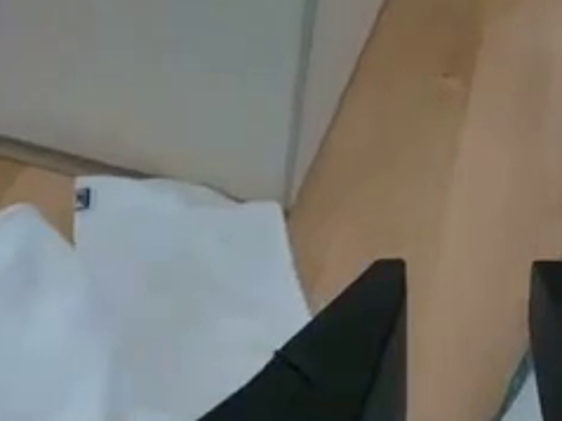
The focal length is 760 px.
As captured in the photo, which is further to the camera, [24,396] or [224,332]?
[224,332]

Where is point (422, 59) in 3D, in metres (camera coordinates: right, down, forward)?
(0.078, -0.083, 0.409)

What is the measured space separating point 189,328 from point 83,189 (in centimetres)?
6.4

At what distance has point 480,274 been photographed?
30.3cm

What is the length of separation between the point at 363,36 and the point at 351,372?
0.334 metres

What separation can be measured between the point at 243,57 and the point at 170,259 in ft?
0.254

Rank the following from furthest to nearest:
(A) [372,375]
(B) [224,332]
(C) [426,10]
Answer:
(C) [426,10] → (B) [224,332] → (A) [372,375]

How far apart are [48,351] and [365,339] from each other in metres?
0.172

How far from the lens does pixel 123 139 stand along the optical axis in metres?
0.299

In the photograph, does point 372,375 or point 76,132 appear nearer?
point 372,375

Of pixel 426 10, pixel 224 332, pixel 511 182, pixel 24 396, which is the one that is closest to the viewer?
pixel 24 396

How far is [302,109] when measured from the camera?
0.893 ft

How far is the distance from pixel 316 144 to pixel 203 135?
0.063 metres

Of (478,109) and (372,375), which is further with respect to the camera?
(478,109)

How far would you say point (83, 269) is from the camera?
10.12 inches

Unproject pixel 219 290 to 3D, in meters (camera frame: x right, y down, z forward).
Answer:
(-0.021, 0.029, 0.285)

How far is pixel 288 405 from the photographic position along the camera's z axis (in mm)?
67

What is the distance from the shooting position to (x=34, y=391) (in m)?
0.223

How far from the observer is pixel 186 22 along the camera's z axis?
0.252 m

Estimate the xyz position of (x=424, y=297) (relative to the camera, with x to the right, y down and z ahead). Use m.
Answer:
(0.056, 0.034, 0.292)

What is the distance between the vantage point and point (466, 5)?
18.00 inches

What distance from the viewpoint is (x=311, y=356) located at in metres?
0.076

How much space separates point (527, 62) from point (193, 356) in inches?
10.34
